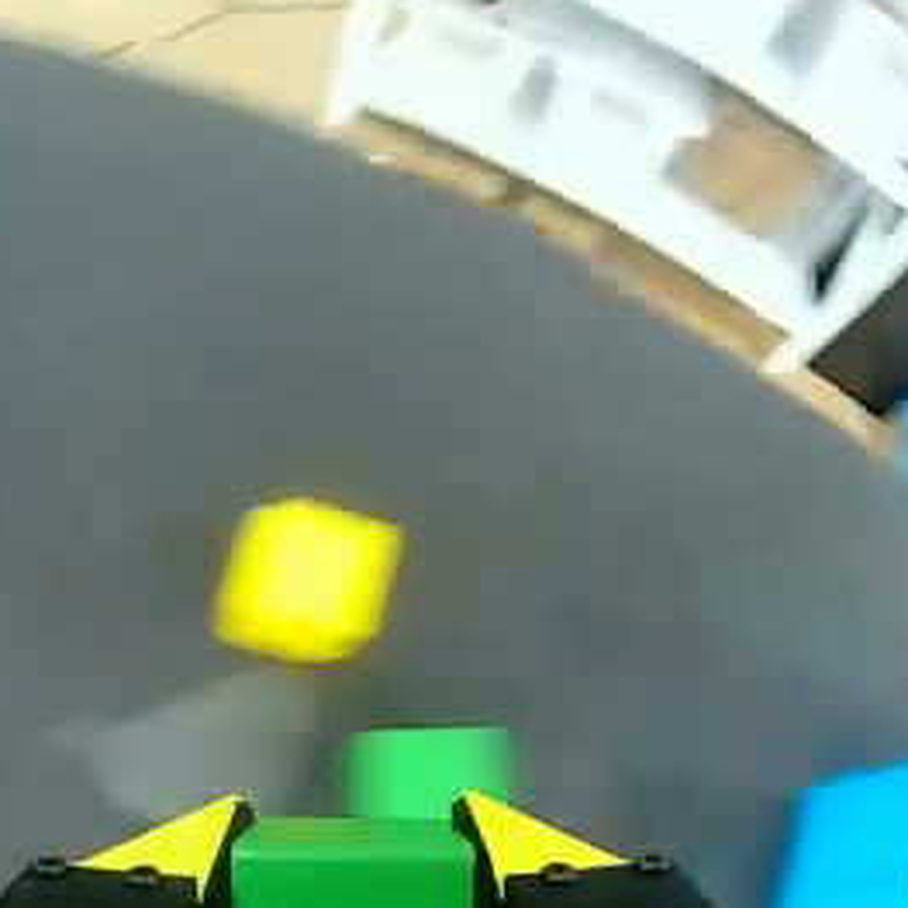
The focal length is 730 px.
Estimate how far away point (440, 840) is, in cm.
9.7
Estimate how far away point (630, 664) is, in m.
0.225
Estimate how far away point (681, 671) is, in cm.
22.8
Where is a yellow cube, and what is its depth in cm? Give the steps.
Position in the image: (305, 585)
Opposite edges: (230, 562), (384, 603)
Apparent size = √((384 − 230)² + (603 − 562)²) = 159 px
Actual size ≈ 4.1 cm
Depth = focal length × actual size / apparent size = 730 × 4.1 / 159 = 18.8 cm
